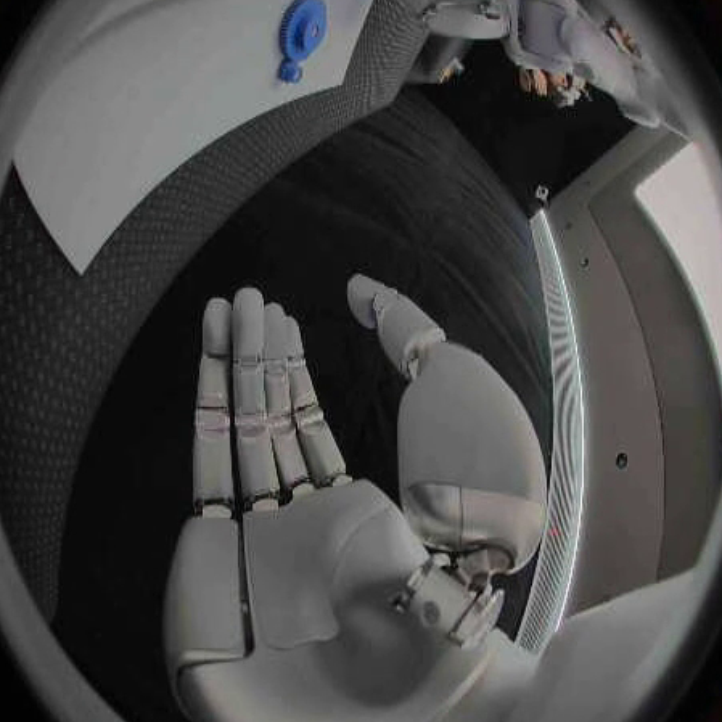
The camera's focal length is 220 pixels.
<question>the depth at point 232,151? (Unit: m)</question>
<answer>about 0.158 m</answer>
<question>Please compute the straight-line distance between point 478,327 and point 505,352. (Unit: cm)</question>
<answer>about 28.4 cm</answer>
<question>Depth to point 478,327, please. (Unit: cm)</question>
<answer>about 104.0 cm</answer>
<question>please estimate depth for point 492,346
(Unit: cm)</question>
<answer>about 107.1 cm</answer>
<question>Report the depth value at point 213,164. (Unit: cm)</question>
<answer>about 14.5 cm</answer>
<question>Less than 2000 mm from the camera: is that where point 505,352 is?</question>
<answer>yes</answer>
